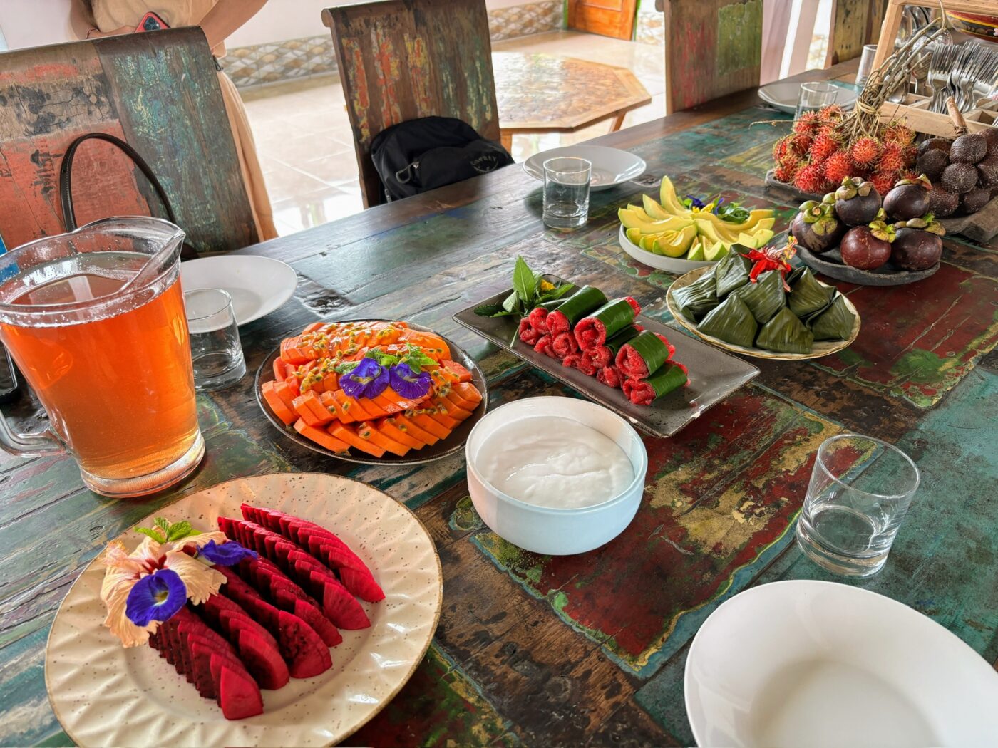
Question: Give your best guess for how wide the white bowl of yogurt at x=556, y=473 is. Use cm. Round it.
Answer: About 15 cm

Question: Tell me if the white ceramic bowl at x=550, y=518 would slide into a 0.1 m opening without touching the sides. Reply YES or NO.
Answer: NO

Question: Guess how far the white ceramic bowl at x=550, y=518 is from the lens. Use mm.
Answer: About 720 mm

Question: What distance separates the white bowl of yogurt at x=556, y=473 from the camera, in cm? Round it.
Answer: About 77 cm

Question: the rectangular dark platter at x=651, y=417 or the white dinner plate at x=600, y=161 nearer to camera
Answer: The rectangular dark platter

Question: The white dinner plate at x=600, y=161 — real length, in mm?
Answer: About 202 mm

